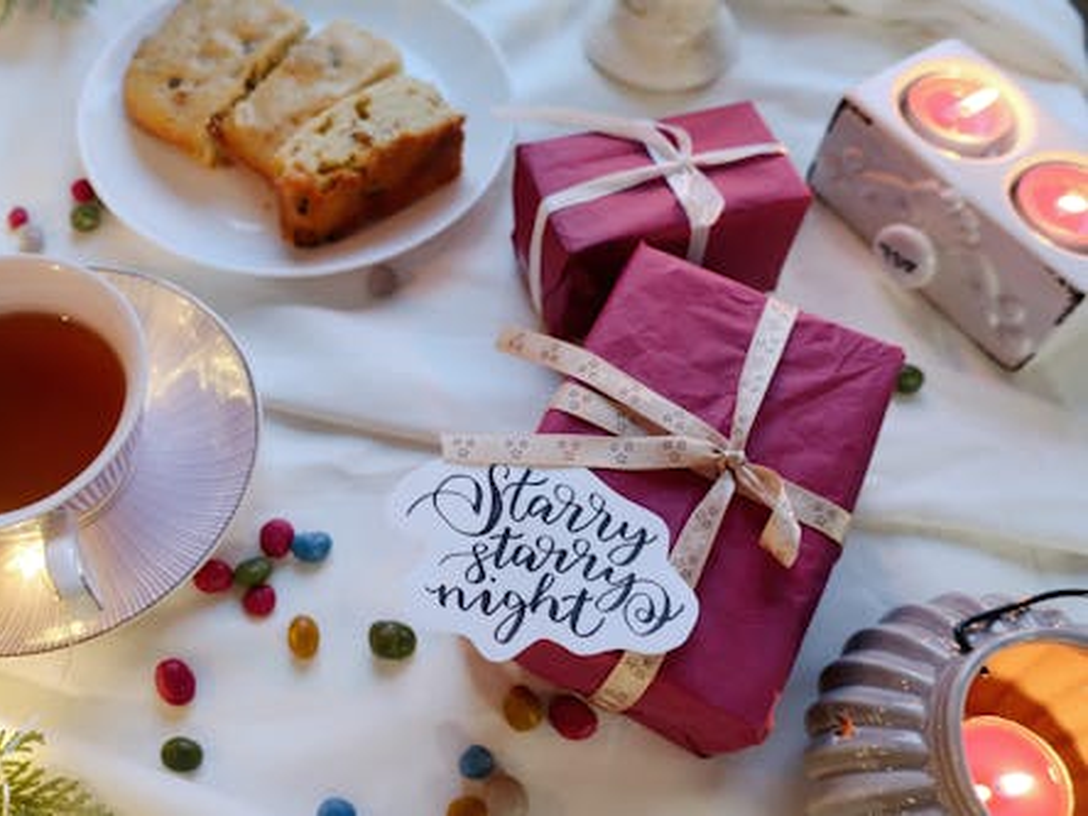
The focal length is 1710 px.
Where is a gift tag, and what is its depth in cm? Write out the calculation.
Location: (540, 562)
Endpoints: (390, 515), (694, 606)
Size in pixels = √((694 - 390)² + (606 - 515)²) = 317 px
Real size ≈ 8.9 cm
Depth = focal length · real size / size in pixels = 1710 · 8.9 / 317 = 48.0 cm
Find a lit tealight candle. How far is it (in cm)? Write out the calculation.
Location: (1015, 770)
Endpoints: (964, 724), (1069, 814)
Size in pixels = √((1069 - 964)² + (814 - 724)²) = 138 px
Real size ≈ 3.8 cm
Depth = focal length · real size / size in pixels = 1710 · 3.8 / 138 = 47.1 cm
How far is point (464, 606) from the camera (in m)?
0.471
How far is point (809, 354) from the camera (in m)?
0.517
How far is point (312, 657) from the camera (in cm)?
52.0
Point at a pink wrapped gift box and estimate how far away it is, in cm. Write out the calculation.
Location: (787, 437)
Endpoints: (714, 751), (743, 290)
Size in pixels = √((743 - 714)² + (751 - 290)²) = 462 px
Real size ≈ 13.6 cm
Depth = focal length · real size / size in pixels = 1710 · 13.6 / 462 = 50.3 cm
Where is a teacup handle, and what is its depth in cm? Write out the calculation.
Location: (69, 562)
Endpoints: (52, 513), (84, 611)
Size in pixels = √((84 - 52)² + (611 - 513)²) = 103 px
Real size ≈ 2.8 cm
Depth = focal length · real size / size in pixels = 1710 · 2.8 / 103 = 46.5 cm
